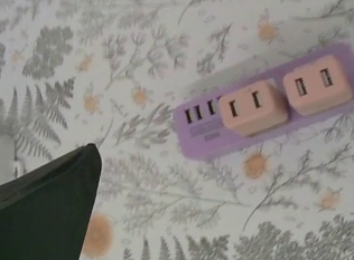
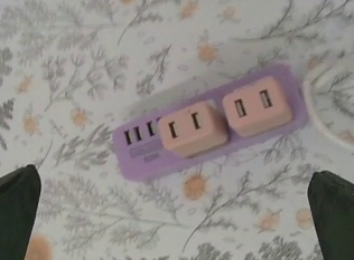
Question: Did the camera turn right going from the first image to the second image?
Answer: Yes.

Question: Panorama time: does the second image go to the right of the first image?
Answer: Yes.

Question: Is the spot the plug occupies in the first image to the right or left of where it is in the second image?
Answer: Right.

